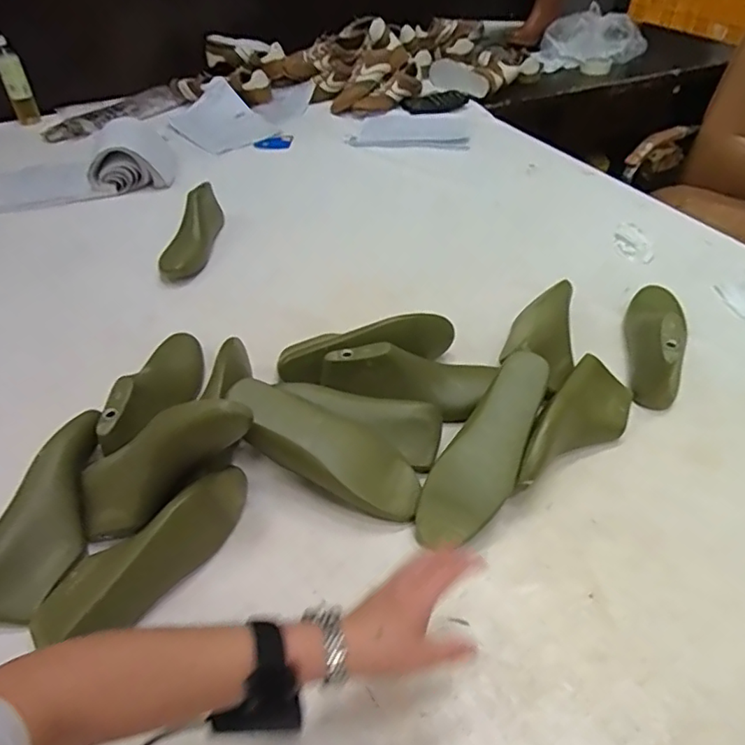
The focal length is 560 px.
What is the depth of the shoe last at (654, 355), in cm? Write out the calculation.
Endpoints: (654, 285), (654, 411)
Physical size ≈ 17.6 cm
Apparent size = 411 - 285 = 126 px
Depth = focal length * physical size / apparent size = 560 * 17.6 / 126 = 78.2 cm
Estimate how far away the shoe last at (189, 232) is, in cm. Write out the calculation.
Endpoints: (210, 184), (166, 282)
Physical size ≈ 20.0 cm
Apparent size = sqrt((210 - 166)^2 + (282 - 184)^2) = 107 px
Depth = focal length * physical size / apparent size = 560 * 20.0 / 107 = 104.7 cm
